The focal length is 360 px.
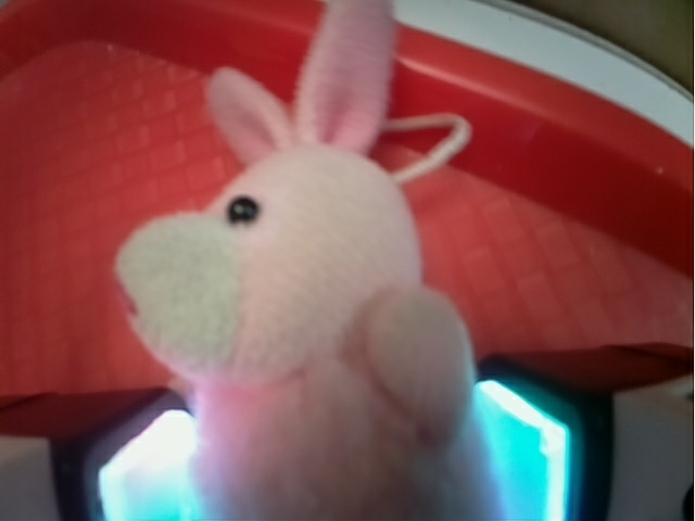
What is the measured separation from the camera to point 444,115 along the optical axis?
7.2cm

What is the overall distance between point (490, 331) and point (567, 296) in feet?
0.057

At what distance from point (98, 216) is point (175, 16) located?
2.06 inches

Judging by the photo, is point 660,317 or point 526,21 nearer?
point 660,317

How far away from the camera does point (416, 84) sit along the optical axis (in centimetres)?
7.0

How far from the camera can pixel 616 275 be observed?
0.069m

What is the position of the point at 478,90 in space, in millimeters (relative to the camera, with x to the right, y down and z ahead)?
(28, -33, 66)

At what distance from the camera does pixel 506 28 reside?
0.094 m

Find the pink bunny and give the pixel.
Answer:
(315,325)

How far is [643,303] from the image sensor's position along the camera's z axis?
0.221ft

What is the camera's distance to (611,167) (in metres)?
0.064

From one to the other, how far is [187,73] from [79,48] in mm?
40

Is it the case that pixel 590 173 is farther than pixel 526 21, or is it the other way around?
pixel 526 21

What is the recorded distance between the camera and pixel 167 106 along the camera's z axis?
8.8 cm

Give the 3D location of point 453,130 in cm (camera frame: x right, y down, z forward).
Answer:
(2.6, -2.8, 7.3)

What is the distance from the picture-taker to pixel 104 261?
0.078 m
